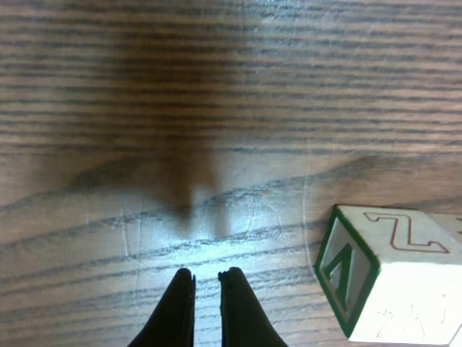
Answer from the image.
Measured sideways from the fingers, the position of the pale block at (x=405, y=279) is 5 cm right.
